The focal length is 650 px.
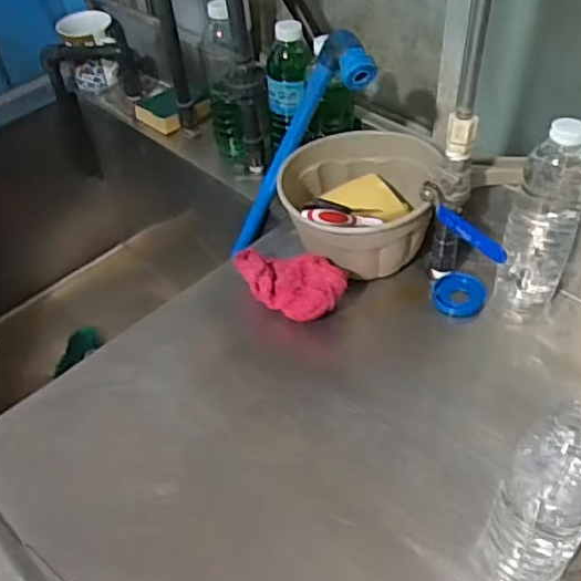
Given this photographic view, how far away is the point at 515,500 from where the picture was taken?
1.427 ft

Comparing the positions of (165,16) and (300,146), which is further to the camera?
(165,16)

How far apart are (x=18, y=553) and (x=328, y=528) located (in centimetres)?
26.2

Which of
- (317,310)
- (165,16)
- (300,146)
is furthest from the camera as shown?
(165,16)

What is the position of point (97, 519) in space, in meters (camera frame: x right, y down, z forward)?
(-0.171, 0.204, 0.581)

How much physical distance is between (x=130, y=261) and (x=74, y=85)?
0.353 metres

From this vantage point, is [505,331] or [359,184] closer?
[505,331]

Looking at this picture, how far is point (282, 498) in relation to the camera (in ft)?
1.917

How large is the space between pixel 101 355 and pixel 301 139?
0.333 meters

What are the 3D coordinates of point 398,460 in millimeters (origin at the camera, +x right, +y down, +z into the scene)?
(101, 158, 606)

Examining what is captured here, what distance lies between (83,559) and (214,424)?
163 mm

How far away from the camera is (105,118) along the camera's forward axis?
105.6cm

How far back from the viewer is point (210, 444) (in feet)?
2.055

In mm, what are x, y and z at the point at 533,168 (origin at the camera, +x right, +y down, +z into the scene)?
(225, -113, 598)

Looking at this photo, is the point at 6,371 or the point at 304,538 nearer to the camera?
the point at 304,538

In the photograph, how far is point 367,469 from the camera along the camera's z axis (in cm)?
60.0

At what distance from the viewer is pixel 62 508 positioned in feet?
1.917

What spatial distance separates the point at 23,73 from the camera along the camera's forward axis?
1217 mm

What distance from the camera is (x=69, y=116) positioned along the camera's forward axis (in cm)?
114.5

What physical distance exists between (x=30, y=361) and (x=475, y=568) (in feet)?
2.992

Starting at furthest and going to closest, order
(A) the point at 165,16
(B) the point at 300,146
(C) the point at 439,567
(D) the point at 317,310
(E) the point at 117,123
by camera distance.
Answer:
1. (E) the point at 117,123
2. (A) the point at 165,16
3. (B) the point at 300,146
4. (D) the point at 317,310
5. (C) the point at 439,567

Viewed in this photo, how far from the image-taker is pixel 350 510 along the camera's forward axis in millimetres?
575
